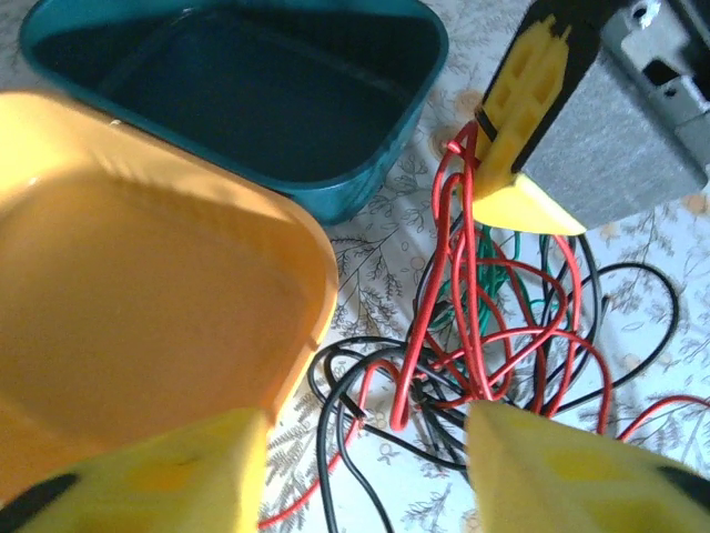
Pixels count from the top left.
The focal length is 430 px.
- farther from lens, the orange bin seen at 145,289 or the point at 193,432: The orange bin seen at 145,289.
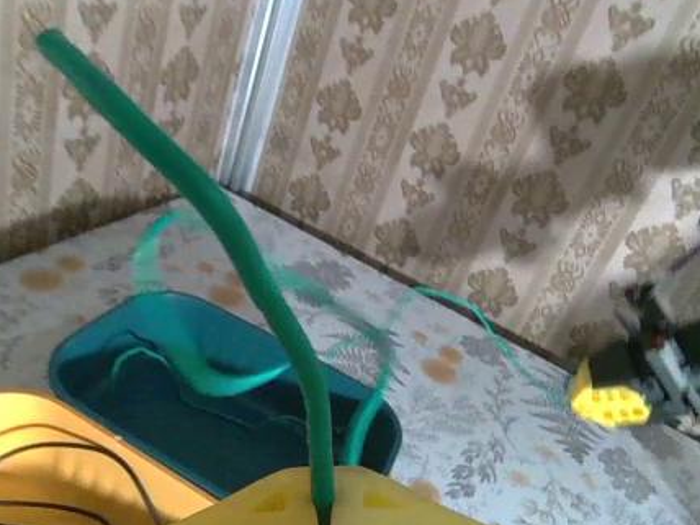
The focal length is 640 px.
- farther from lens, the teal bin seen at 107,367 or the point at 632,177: The point at 632,177.
